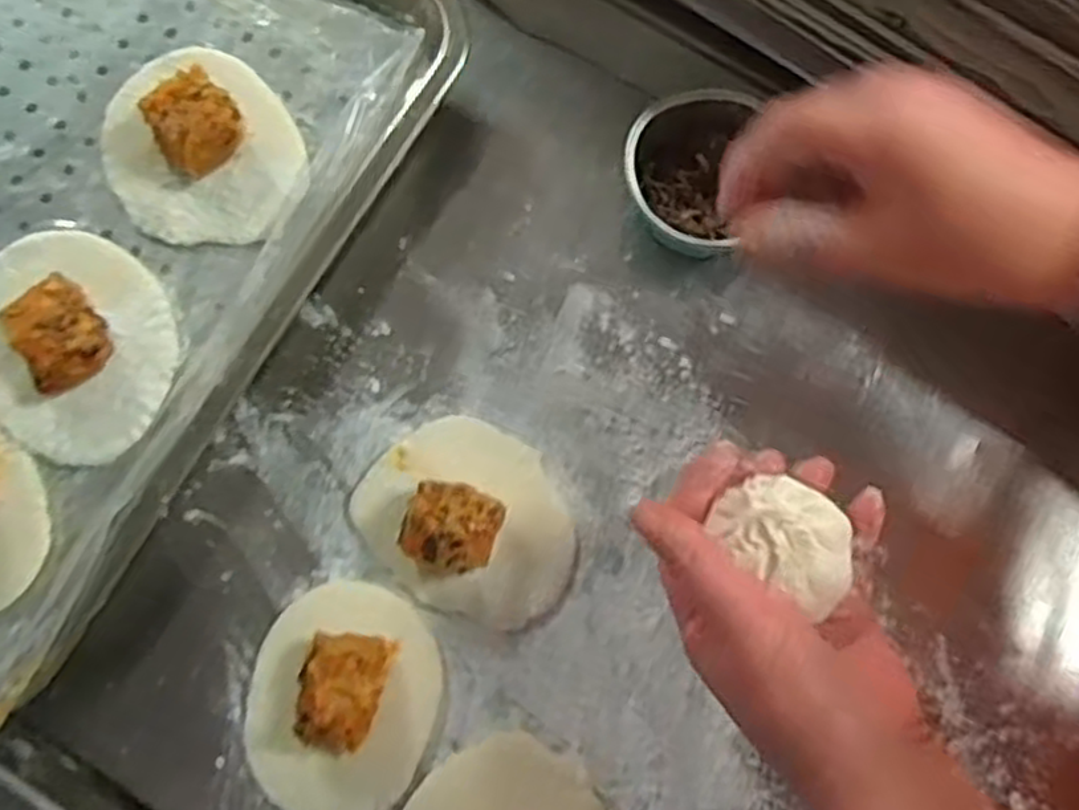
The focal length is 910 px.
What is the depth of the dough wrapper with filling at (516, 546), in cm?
41.8
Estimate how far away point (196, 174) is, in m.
0.409
